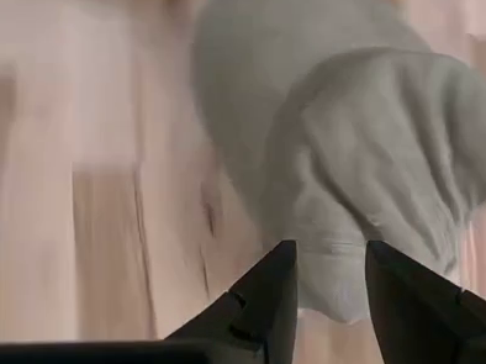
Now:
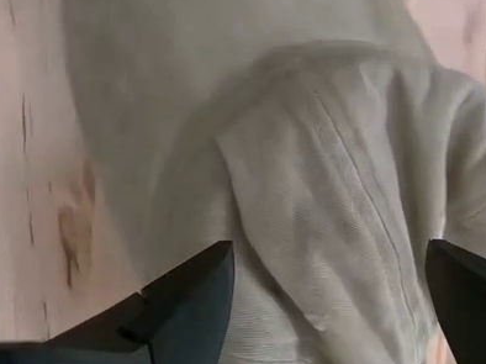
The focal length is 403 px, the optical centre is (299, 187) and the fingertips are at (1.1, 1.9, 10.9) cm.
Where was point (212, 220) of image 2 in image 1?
[301, 165]
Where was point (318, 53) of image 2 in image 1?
[350, 58]
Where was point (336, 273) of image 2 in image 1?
[382, 186]
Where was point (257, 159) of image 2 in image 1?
[324, 122]
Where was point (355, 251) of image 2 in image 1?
[392, 171]
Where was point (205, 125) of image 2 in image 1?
[290, 109]
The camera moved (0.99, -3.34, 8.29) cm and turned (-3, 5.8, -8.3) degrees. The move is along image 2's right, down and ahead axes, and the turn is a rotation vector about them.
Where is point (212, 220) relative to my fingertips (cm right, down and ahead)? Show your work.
Match in image 1: (301, 165)
Lens distortion: small
Corrected for the turn = (301, 165) rotated by (3, -5.8, 8.3) degrees = (265, 141)
Disparity in y = 141 - 220 = -79 px
Pixels from centre = 141 - 187 = -46 px
Depth = (focal length * move down - pixels from centre * move ahead) / disparity = (403 * (-3.34) - (-46) * 8.29) / (-79) = (-1346.02 - (-381.34)) / (-79) = -964.68 / (-79) = 12.2 cm
Right of the camera = (x - centre x) * depth / focal length = (212 - 299) * 12.2 / 403 = -2.6 cm
Down from the camera = (y - centre y) * depth / focal length = (220 - 187) * 12.2 / 403 = 1.0 cm
From the fingertips = (right, down, depth) - fingertips = (-2.6, 1.0, 12.2) - (1.1, 1.9, 10.9) = (-3.7, -0.9, 1.3) cm
Would the fingertips close on that exact spot? no
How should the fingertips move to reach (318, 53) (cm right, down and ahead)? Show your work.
Match in image 1: (350, 58)
Lens distortion: small
Corrected for the turn = (350, 58) rotated by (3, -5.8, 8.3) degrees = (329, 42)
Disparity in x = 329 - 318 = 11 px
Pixels from centre = 329 - 299 = 30 px
Depth = (focal length * move right - pixels from centre * move ahead) / disparity = (403 * 0.99 - 30 * 8.29) / 11 = (398.97 - 248.7) / 11 = 150.27 / 11 = 13.7 cm
Right of the camera = (x - centre x) * depth / focal length = (318 - 299) * 13.7 / 403 = 0.6 cm
Down from the camera = (y - centre y) * depth / focal length = (53 - 187) * 13.7 / 403 = -4.6 cm
From the fingertips = (right, down, depth) - fingertips = (0.6, -4.6, 13.7) - (1.1, 1.9, 10.9) = (-0.5, -6.5, 2.8) cm
Would the fingertips close on that exact spot? no
